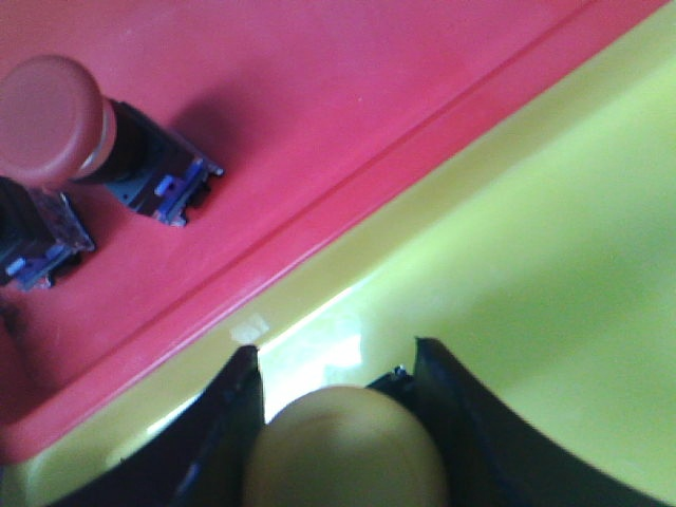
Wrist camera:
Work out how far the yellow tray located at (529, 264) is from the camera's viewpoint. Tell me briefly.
In camera coordinates, the yellow tray located at (529, 264) has a depth of 195mm.
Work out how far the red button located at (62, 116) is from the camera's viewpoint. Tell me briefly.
In camera coordinates, the red button located at (62, 116) has a depth of 150mm.
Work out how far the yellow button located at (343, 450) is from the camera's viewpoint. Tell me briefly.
In camera coordinates, the yellow button located at (343, 450) has a depth of 94mm.
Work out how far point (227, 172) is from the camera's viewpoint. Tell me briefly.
In camera coordinates, point (227, 172) has a depth of 225mm.
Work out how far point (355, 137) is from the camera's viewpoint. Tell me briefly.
In camera coordinates, point (355, 137) has a depth of 215mm.
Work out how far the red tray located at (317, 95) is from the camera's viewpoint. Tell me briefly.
In camera coordinates, the red tray located at (317, 95) has a depth of 221mm.
